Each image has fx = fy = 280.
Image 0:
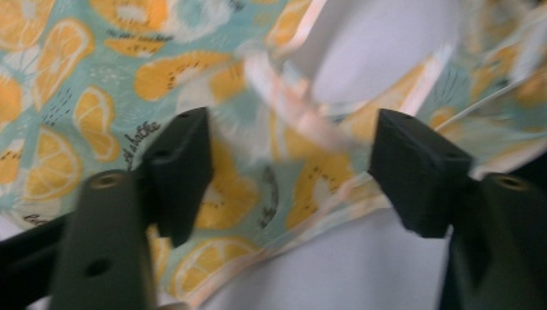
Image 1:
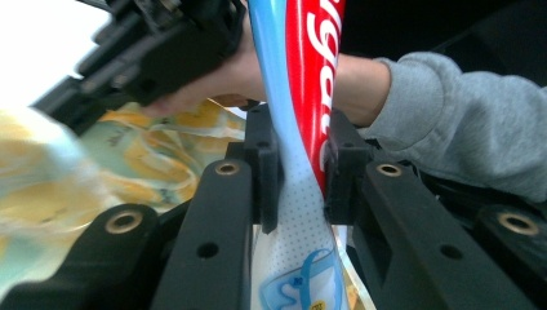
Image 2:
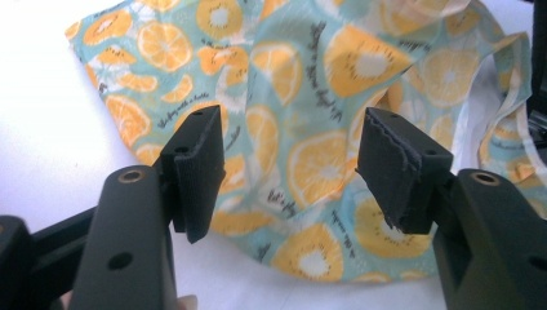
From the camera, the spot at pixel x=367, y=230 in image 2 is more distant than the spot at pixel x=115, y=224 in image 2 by 4.8 inches.
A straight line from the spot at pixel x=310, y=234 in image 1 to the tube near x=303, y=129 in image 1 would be 1.4 inches long.
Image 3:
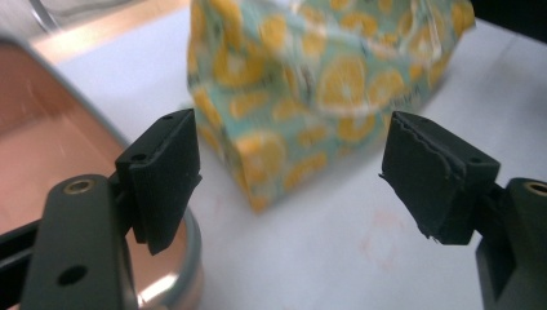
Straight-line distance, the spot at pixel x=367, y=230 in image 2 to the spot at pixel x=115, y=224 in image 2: 6.3 inches.
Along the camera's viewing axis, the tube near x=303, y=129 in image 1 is 3.7 inches out.
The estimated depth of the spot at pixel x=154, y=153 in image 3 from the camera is 3.1 inches.
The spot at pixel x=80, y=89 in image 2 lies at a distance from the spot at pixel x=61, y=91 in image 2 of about 0.6 inches.
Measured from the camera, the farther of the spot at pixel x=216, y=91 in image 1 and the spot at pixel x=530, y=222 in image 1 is the spot at pixel x=216, y=91 in image 1.
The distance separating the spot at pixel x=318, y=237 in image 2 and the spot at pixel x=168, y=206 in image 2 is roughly 4.7 inches.
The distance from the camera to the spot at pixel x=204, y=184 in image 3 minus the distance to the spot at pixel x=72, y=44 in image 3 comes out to -3.8 inches.
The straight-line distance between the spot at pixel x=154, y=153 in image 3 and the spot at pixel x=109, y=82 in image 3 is 11.1 inches.
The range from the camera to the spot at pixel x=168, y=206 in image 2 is 3.2 inches.
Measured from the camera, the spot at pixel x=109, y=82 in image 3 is 12.1 inches away.
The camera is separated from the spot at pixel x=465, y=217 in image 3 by 3.0 inches.
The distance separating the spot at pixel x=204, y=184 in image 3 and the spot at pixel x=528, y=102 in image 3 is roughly 15.0 inches.
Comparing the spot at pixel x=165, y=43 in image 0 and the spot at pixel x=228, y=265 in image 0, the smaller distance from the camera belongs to the spot at pixel x=228, y=265 in image 0.
